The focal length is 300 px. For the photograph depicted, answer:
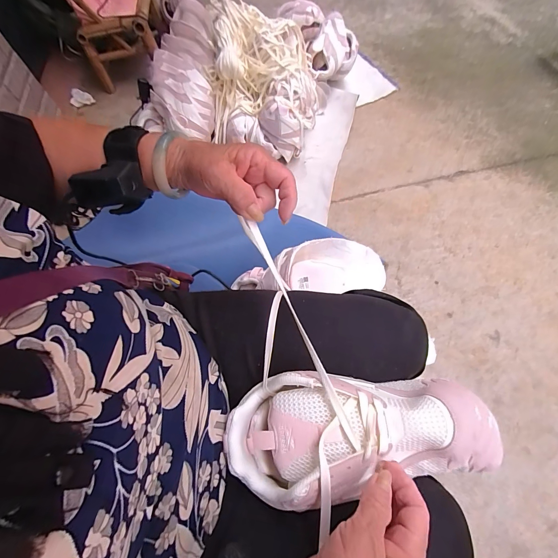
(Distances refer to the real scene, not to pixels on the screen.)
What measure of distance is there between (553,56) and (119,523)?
6.646ft

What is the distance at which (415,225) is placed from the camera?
92.1 cm

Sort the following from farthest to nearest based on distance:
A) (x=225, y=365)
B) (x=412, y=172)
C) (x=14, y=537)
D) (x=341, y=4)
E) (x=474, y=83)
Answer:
1. (x=341, y=4)
2. (x=474, y=83)
3. (x=412, y=172)
4. (x=225, y=365)
5. (x=14, y=537)

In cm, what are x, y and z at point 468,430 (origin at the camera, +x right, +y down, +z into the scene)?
(16.7, 13.3, 26.8)

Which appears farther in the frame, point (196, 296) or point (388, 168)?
point (388, 168)

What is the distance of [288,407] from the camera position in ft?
0.943

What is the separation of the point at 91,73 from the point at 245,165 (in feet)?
5.592

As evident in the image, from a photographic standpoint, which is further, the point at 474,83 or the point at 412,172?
the point at 474,83

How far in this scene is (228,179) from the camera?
263 millimetres

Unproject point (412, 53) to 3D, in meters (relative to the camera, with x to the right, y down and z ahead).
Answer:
(0.587, -0.992, 1.331)

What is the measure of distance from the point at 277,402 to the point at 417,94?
4.467 ft

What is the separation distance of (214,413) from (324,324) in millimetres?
146

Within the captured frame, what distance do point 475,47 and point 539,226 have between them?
965 millimetres

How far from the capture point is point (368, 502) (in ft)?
0.733

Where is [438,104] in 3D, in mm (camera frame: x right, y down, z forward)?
(619, -678, 1176)

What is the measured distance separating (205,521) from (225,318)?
0.193 metres

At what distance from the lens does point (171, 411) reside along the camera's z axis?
26.8 centimetres

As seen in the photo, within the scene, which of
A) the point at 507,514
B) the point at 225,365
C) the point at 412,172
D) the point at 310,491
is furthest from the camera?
the point at 412,172

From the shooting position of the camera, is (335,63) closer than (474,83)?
Yes

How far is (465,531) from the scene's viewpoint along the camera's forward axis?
0.310 m

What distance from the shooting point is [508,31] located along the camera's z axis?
1.389 m

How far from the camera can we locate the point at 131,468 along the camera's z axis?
0.203 metres

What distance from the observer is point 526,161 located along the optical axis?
40.47 inches
